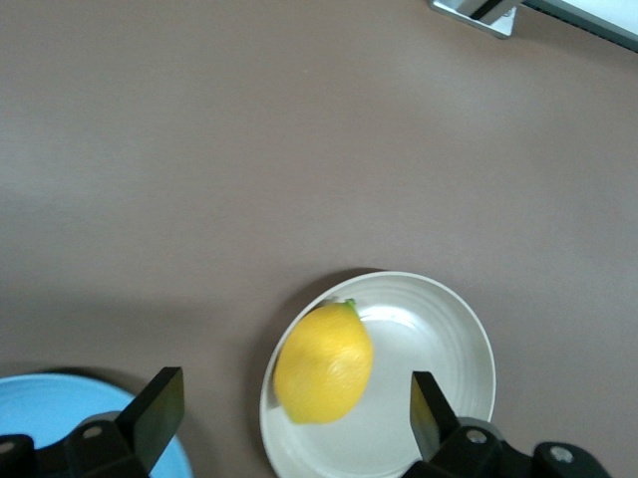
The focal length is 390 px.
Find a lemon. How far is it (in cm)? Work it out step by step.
Position in the image: (324, 363)
Opposite edges: (273, 389), (371, 343)
Size in the image = sqrt((371 - 273)^2 + (389 - 343)^2) = 108 px
Real size: about 7.3 cm
Distance from the camera = focal length * real size / size in the image = 390 * 7.3 / 108 = 26.4 cm
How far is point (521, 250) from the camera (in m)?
0.355
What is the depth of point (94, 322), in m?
0.268
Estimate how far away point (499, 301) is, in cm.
35.0
